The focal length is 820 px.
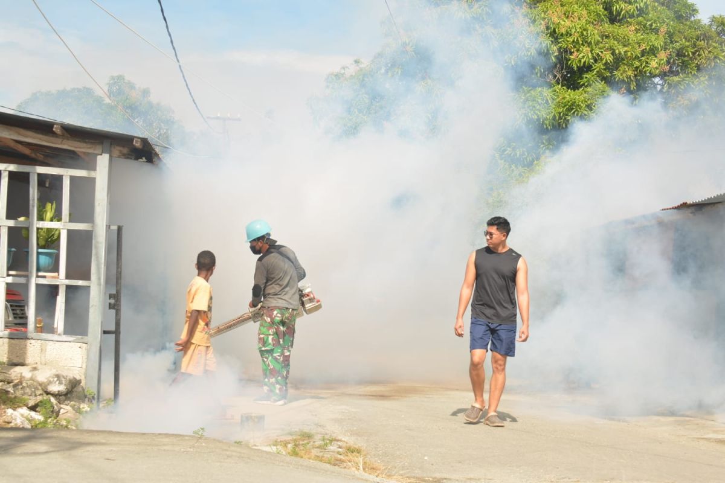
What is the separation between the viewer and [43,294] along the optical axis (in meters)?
9.86

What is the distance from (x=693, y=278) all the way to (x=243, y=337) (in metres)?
6.24

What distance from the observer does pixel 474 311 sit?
7027 millimetres

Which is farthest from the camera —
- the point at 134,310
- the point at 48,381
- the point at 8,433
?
the point at 134,310

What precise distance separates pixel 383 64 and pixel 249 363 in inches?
230

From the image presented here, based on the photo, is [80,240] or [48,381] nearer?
[48,381]

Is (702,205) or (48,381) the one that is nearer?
(48,381)

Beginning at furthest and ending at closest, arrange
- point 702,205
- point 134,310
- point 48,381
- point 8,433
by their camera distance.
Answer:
point 134,310, point 702,205, point 48,381, point 8,433

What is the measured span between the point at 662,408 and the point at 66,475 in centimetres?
601

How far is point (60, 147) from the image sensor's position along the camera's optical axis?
755 centimetres

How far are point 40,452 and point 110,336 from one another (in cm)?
628

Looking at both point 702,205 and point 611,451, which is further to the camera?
point 702,205

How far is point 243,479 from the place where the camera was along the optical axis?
4445mm

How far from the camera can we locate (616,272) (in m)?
11.0

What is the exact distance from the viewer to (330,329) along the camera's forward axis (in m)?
12.9

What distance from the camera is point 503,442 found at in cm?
621

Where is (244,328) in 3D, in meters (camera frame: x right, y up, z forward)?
(-1.75, -1.29, 12.16)

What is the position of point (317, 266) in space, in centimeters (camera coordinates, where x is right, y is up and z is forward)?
(-73, -41, 1329)

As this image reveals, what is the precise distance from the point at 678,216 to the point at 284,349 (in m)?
5.29

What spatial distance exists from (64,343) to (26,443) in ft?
8.06

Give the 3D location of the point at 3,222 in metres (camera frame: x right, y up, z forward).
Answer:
(-3.26, 0.17, 7.43)

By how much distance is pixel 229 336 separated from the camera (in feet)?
39.9

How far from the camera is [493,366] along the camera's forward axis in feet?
22.9
